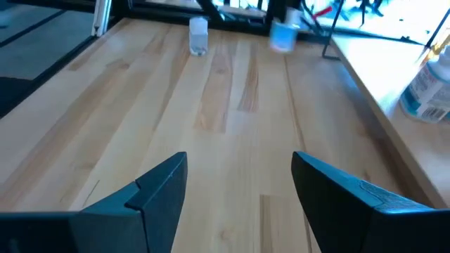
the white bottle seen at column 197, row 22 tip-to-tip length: 0.07 metres
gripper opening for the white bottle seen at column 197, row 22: 0.03 metres
